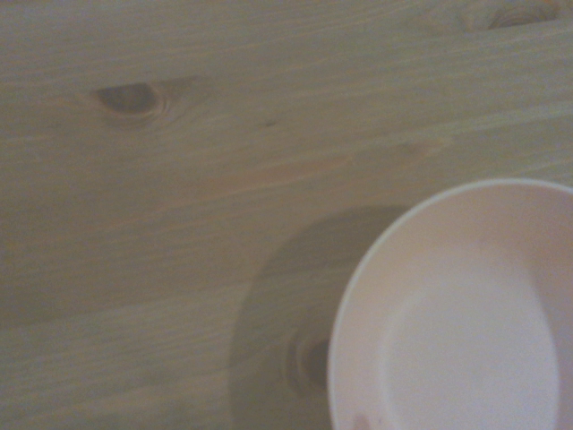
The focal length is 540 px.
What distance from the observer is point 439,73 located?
0.220 metres

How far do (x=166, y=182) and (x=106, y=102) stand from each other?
0.040 m

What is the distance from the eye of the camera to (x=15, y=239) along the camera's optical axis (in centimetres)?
19.9

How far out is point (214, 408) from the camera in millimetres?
187

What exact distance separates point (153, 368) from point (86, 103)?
104 millimetres

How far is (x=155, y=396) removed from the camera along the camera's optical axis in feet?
0.613

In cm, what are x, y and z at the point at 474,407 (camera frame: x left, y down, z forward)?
(-6.5, 6.7, 19.0)

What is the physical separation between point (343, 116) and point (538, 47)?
91 millimetres

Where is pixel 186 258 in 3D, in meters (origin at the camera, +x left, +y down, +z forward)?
(0.037, 0.016, 0.199)

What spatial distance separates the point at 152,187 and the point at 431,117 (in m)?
0.111

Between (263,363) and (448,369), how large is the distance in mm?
65

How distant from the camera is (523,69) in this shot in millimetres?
226

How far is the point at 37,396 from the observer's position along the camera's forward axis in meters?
0.185

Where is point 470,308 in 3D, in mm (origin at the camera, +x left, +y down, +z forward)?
(-66, 34, 196)

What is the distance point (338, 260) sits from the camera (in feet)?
0.663

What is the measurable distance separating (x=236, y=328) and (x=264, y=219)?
0.041m

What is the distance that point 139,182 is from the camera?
205mm

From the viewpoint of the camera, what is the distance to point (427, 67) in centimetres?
22.1
